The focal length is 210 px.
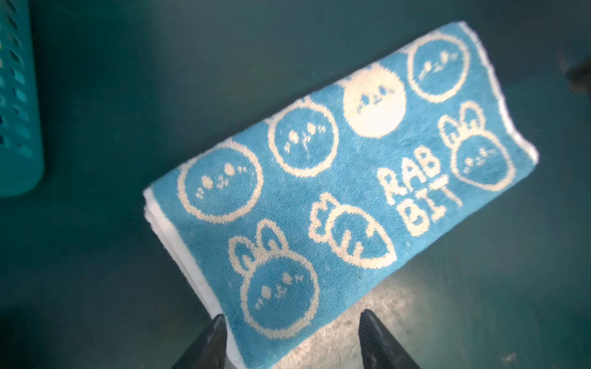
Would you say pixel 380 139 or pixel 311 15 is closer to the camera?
pixel 380 139

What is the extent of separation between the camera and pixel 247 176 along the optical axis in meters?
0.127

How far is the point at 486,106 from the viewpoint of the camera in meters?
0.161

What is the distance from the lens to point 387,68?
0.148 meters

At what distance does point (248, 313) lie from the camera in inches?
4.82

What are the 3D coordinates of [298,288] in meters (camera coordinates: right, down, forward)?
(0.004, 0.050, 0.126)

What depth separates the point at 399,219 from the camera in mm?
138

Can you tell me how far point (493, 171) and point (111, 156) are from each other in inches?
10.73

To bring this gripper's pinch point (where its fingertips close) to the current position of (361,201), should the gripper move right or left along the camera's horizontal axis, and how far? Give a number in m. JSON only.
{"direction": "right", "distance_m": 0.047}

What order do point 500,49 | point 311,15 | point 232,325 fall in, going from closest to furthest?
point 232,325
point 311,15
point 500,49

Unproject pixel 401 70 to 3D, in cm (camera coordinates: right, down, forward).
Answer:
(7.9, -8.8, 14.9)

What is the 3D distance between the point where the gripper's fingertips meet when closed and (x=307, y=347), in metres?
0.068

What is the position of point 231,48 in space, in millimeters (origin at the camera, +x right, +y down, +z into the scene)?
(-46, -108, 156)

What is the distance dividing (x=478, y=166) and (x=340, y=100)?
0.114 meters

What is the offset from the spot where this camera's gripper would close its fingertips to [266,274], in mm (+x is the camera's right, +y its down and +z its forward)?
(-15, -9, 31)

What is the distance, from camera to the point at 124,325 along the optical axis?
0.432ft

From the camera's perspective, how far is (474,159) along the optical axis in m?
0.154

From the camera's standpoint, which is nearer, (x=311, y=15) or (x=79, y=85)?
(x=79, y=85)

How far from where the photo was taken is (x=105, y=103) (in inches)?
5.58

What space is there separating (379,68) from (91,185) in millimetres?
211

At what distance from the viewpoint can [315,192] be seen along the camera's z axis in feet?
0.439

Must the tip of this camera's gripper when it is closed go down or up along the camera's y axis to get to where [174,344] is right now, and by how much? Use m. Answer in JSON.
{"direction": "down", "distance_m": 0.036}

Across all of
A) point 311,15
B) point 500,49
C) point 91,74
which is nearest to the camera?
point 91,74

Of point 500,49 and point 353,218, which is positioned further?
point 500,49

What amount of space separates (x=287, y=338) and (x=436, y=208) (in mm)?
127

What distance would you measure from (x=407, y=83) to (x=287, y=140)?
9.8 centimetres
